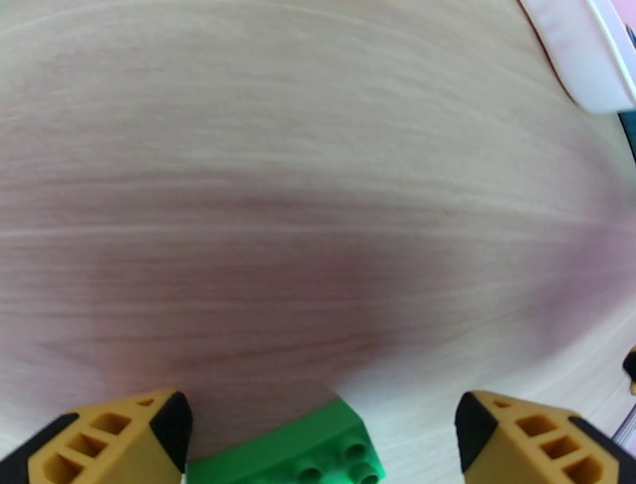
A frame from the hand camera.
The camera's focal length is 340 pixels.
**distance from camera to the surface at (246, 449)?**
approx. 3.8 in

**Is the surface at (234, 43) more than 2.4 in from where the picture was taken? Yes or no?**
yes

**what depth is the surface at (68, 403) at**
approx. 3.1 in

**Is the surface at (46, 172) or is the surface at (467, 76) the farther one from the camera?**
the surface at (467, 76)

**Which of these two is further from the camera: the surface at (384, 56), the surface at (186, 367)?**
the surface at (384, 56)

